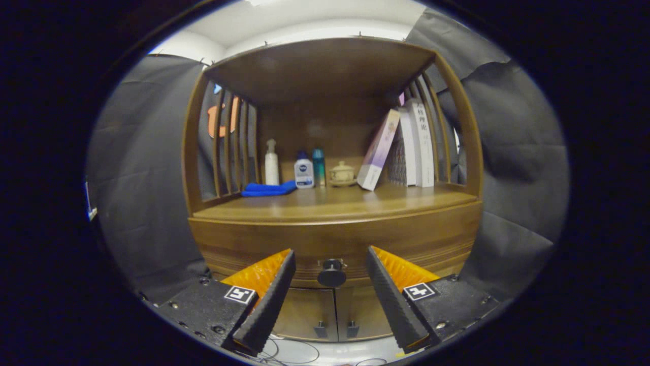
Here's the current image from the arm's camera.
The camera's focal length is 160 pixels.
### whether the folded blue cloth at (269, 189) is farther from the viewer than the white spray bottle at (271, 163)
No

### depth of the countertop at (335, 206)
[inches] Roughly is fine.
11 in

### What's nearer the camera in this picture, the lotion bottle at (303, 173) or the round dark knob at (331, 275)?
The round dark knob

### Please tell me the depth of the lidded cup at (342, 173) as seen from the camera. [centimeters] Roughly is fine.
46 cm

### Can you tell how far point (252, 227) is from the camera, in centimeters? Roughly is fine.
22 cm

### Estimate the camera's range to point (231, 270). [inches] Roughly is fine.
9 in

